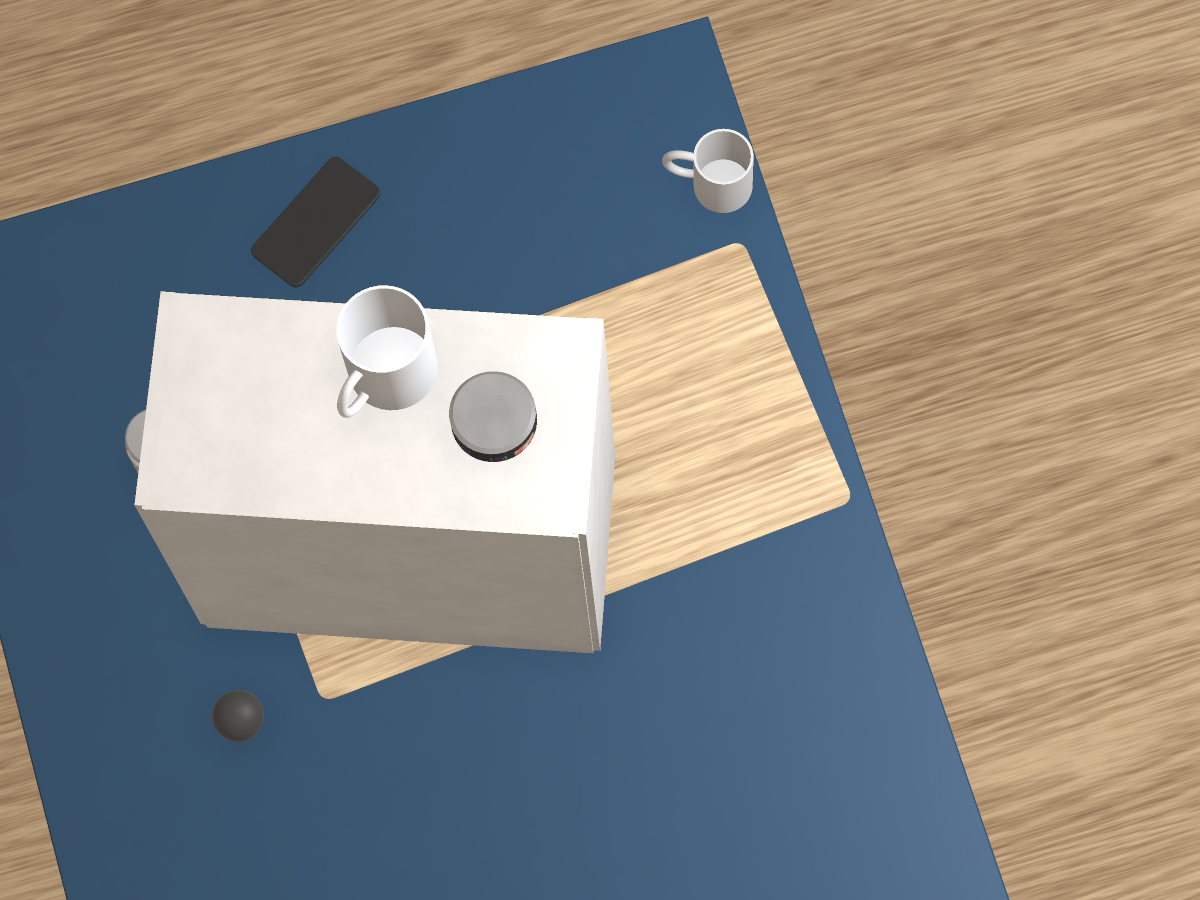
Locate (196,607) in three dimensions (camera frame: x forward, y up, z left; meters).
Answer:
(3.703, -0.171, 0.438)

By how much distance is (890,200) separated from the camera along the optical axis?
181.24 inches

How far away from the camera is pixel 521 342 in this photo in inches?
133.37

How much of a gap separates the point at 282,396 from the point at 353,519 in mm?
147

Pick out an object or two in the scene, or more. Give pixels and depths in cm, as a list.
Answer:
- ball (237, 716): 369.9 cm
- can (493, 416): 332.8 cm

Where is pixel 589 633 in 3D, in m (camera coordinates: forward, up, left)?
(3.681, -0.198, 0.011)

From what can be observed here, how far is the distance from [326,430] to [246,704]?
46.5cm

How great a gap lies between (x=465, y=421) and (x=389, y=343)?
125 mm

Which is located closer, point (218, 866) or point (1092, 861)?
point (218, 866)

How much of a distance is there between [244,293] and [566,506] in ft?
2.370

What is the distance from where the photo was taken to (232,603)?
3675 mm

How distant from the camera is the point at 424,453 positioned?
3356 mm

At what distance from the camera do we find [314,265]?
3.906 meters

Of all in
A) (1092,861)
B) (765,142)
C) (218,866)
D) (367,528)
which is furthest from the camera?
(765,142)

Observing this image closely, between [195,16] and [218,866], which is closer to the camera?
[218,866]

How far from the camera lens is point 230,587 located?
142.15 inches

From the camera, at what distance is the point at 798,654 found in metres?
3.759

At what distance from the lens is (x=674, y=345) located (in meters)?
3.869
